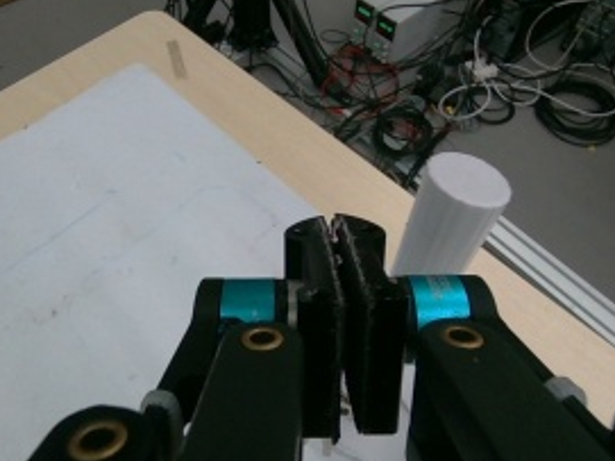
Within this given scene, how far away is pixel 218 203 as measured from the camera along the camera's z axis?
16.63 inches

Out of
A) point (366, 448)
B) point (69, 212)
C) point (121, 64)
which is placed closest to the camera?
point (366, 448)

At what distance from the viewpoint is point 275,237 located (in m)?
0.40

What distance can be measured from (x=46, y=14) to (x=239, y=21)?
2.354ft

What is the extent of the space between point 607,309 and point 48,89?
1.13m

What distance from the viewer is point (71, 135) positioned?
0.46 meters

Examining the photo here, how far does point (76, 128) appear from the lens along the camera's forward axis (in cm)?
46.8

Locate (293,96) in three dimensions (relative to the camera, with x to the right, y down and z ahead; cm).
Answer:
(-4.2, -38.4, 142.5)

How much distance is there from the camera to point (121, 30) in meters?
0.57

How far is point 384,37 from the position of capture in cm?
141.9

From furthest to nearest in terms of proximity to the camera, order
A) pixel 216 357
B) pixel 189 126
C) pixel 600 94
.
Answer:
pixel 600 94
pixel 189 126
pixel 216 357

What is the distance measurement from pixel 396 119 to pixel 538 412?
1.36 metres

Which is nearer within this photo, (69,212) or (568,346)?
(568,346)

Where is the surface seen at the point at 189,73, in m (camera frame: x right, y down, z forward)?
(-0.128, -0.169, 0.529)

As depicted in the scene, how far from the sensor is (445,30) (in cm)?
154.4

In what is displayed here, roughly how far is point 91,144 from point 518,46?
1382 millimetres

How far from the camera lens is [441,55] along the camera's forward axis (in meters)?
1.49

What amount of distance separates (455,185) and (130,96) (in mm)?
451

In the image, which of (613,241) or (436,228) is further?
(613,241)

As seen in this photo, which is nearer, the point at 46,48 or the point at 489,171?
the point at 489,171

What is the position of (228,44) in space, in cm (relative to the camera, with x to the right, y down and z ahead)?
(-24.2, -56.2, 148.7)

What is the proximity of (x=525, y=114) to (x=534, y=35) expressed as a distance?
27.0cm

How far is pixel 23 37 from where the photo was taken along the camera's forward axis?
154.3 centimetres
